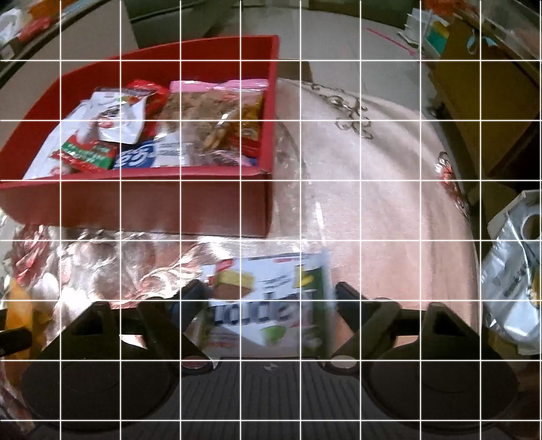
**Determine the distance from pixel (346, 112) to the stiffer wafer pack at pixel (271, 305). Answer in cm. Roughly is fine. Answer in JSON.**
{"value_cm": 21}

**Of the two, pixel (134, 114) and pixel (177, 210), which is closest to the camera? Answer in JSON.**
{"value": "pixel (177, 210)"}

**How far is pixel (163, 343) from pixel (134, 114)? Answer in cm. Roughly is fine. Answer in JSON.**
{"value_cm": 19}

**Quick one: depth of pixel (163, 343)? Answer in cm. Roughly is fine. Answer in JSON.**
{"value_cm": 6}

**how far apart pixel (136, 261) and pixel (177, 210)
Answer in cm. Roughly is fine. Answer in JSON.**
{"value_cm": 6}

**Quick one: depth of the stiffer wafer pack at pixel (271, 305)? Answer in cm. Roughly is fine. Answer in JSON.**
{"value_cm": 13}

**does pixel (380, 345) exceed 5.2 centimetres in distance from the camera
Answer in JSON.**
{"value": true}

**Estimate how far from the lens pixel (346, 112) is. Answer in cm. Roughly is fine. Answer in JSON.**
{"value_cm": 24}

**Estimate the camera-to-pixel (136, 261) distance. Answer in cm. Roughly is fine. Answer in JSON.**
{"value_cm": 16}

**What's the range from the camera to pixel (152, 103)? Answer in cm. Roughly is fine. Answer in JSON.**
{"value_cm": 19}

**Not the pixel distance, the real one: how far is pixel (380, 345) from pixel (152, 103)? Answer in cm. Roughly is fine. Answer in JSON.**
{"value_cm": 24}

